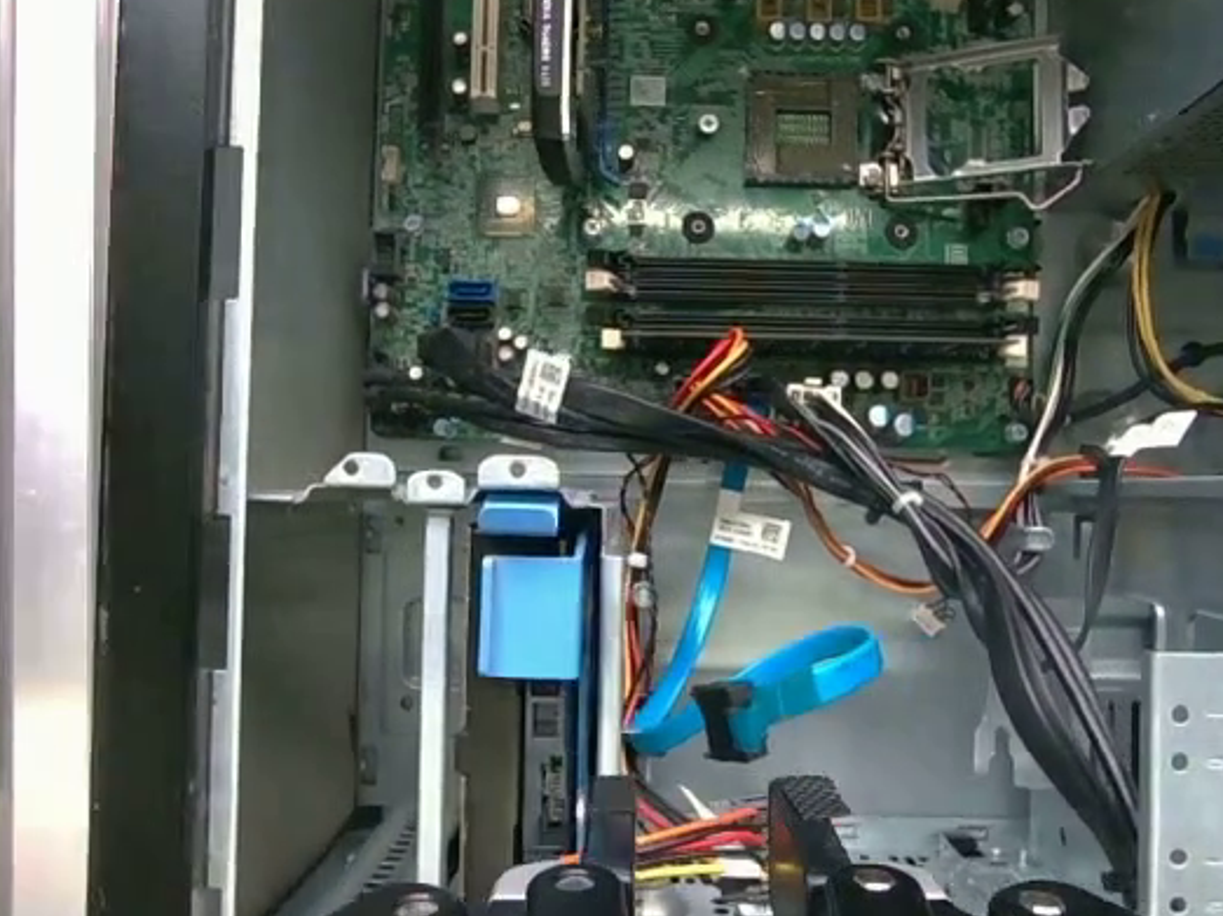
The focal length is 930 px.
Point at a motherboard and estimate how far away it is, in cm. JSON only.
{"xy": [682, 113], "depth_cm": 34.4}
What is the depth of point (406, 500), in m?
0.200
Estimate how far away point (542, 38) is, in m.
0.275
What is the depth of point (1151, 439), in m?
0.260
